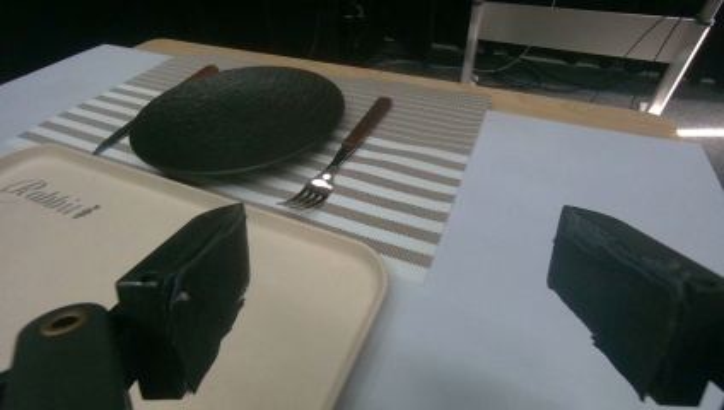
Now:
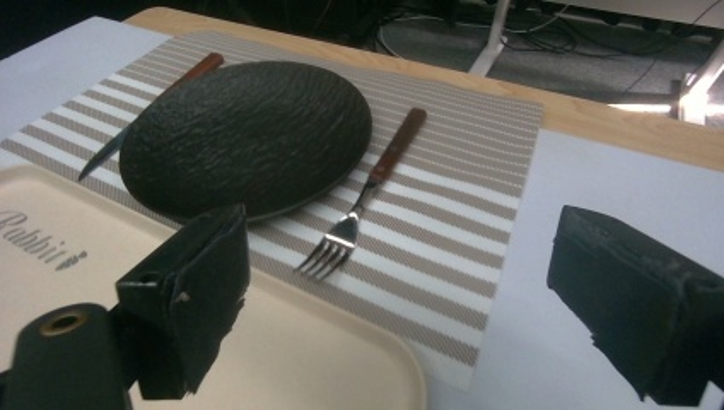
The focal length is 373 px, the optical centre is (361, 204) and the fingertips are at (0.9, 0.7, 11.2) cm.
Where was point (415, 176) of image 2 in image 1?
[381, 145]
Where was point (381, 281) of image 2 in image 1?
[352, 215]
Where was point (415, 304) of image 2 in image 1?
[381, 229]
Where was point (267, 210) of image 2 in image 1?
[253, 164]
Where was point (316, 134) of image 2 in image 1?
[298, 117]
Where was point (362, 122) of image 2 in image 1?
[336, 106]
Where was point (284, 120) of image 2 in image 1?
[271, 109]
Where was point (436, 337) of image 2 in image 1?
[397, 250]
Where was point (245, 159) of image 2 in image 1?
[237, 136]
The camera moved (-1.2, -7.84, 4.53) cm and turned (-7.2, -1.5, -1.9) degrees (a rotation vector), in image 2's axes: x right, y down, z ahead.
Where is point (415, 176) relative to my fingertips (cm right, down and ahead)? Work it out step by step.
In image 1: (381, 145)
Lens distortion: small
With the camera's turn undone = (381, 145) rotated by (7.2, 1.5, 1.9) degrees = (394, 96)
Disparity in y = 96 - 176 = -80 px
Pixels from centre = 96 - 204 = -108 px
Depth = (focal length * move down - pixels from centre * move ahead) / disparity = (373 * (-7.84) - (-108) * 4.53) / (-80) = (-2924.32 - (-489.24)) / (-80) = -2435.08 / (-80) = 30.4 cm
Right of the camera = (x - centre x) * depth / focal length = (415 - 361) * 30.4 / 373 = 4.4 cm
Down from the camera = (y - centre y) * depth / focal length = (176 - 204) * 30.4 / 373 = -2.3 cm
From the fingertips = (right, down, depth) - fingertips = (4.4, -2.3, 30.4) - (0.9, 0.7, 11.2) = (3.5, -3.0, 19.2) cm
If I closed now, would that point be between the fingertips? no
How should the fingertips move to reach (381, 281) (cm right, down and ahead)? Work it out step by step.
In image 1: (352, 215)
Lens distortion: small
With the camera's turn undone = (352, 215) rotated by (7.2, 1.5, 1.9) degrees = (362, 168)
Disparity in y = 168 - 281 = -113 px
Pixels from centre = 168 - 204 = -36 px
Depth = (focal length * move down - pixels from centre * move ahead) / disparity = (373 * (-7.84) - (-36) * 4.53) / (-113) = (-2924.32 - (-163.08)) / (-113) = -2761.24 / (-113) = 24.4 cm
Right of the camera = (x - centre x) * depth / focal length = (381 - 361) * 24.4 / 373 = 1.3 cm
Down from the camera = (y - centre y) * depth / focal length = (281 - 204) * 24.4 / 373 = 5.0 cm
From the fingertips = (right, down, depth) - fingertips = (1.3, 5.0, 24.4) - (0.9, 0.7, 11.2) = (0.4, 4.3, 13.2) cm
If I closed now, would that point be between the fingertips? no
